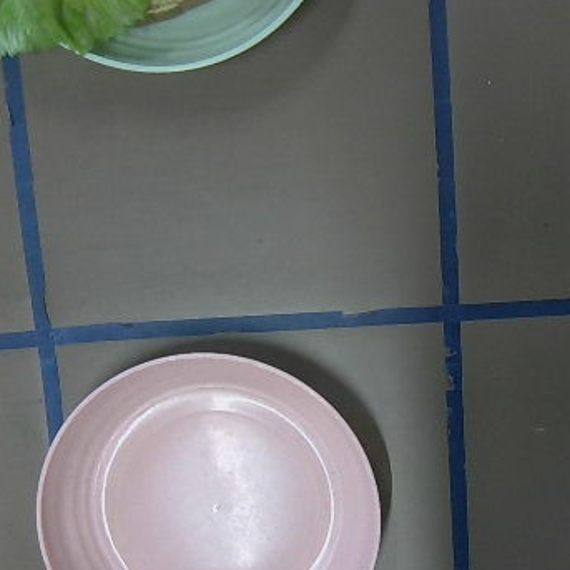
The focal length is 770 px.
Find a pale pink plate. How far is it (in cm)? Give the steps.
Pixel: (210, 515)
Opposite edges: (42, 474), (377, 552)
Apparent size = √((377 − 42)² + (552 − 474)²) = 344 px
Physical size ≈ 20.4 cm
Depth = focal length × physical size ÷ apparent size = 770 × 20.4 ÷ 344 = 45.7 cm
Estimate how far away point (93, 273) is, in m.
0.460
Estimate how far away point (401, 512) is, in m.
0.481
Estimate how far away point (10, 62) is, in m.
0.442
